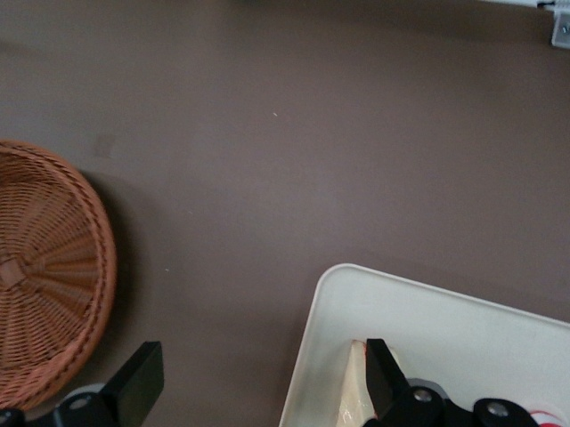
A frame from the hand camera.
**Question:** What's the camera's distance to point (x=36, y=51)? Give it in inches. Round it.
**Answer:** 18 in

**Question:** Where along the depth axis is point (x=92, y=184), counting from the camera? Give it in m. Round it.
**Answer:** 0.42 m

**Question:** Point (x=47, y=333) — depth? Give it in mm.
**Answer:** 391 mm

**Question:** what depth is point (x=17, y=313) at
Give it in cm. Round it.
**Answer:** 40 cm

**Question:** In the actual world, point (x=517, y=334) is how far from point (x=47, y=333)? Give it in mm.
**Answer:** 511 mm

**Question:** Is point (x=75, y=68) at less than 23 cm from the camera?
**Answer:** no

